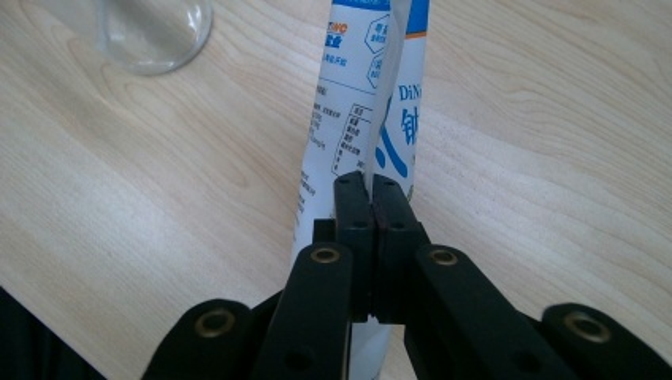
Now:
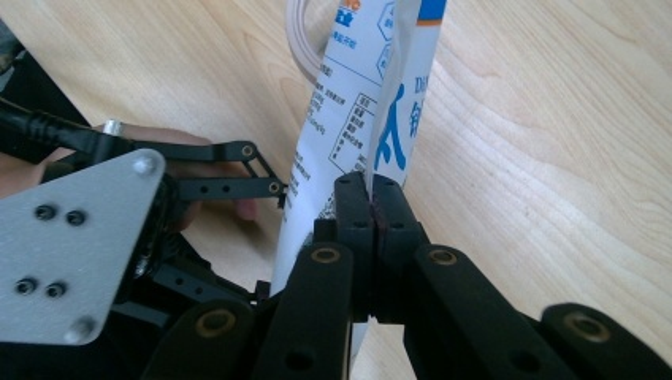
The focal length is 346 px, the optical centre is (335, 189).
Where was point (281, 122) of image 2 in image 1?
[74, 88]
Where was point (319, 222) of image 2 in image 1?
on the gripper
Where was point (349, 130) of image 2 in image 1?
moved
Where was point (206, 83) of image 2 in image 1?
out of view
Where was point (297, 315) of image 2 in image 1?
on the gripper
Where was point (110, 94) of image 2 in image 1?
out of view
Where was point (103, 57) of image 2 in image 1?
out of view
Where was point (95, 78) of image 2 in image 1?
out of view
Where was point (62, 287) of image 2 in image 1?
moved
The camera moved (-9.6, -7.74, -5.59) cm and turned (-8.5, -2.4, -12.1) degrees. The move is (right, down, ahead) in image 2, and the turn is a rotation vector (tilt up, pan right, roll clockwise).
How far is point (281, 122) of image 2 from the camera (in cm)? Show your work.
In image 1: (74, 88)
Lens distortion: small
Corrected for the turn = (74, 88) rotated by (8.5, 2.4, 12.1) degrees = (112, -21)
Disparity in x = 112 − 281 = -169 px
Pixels from centre = 112 − 335 = -223 px
Depth = (focal length × move right − pixels from centre × move ahead) / disparity = (346 × (-9.6) − (-223) × (-5.59)) / (-169) = (-3321.6 − 1246.57) / (-169) = -4568.17 / (-169) = 27.0 cm
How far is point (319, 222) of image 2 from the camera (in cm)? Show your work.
In image 1: it moves with the camera, so can't triangulate
Estimated depth ≈ 9.6 cm
